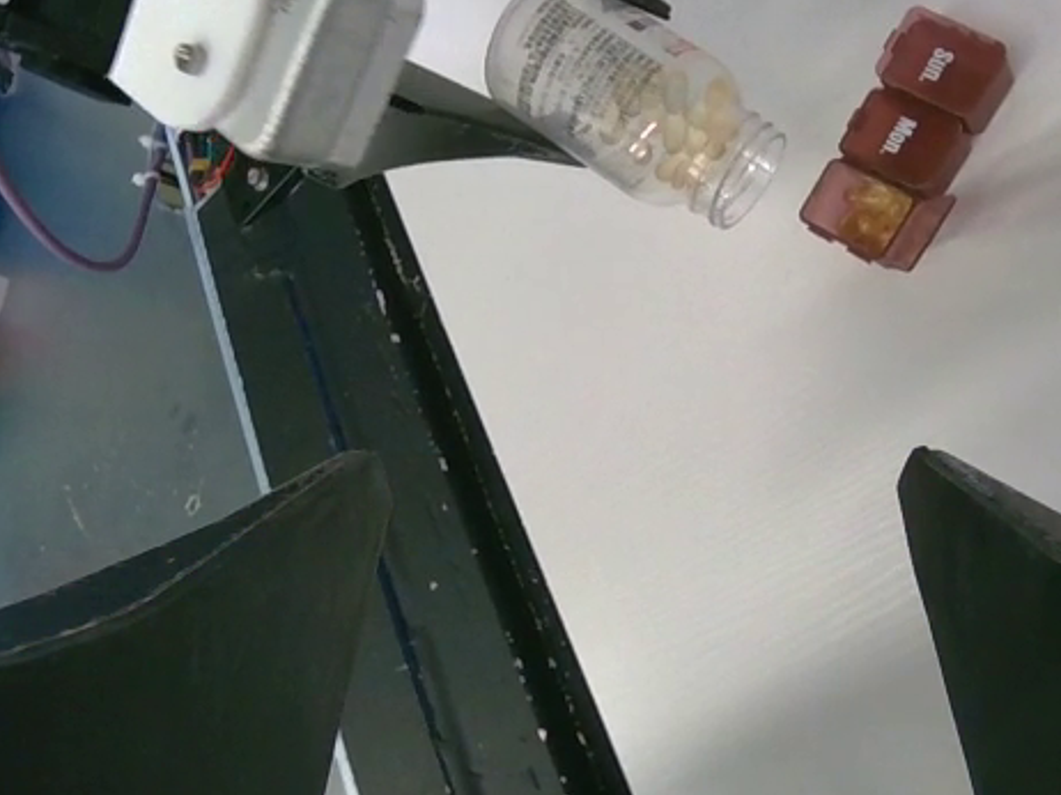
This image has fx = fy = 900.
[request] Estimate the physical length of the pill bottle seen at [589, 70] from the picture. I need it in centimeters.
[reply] 9.7 cm
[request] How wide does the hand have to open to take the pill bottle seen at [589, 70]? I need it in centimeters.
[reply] 4.8 cm
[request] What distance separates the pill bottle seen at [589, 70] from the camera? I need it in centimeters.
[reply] 27.0 cm
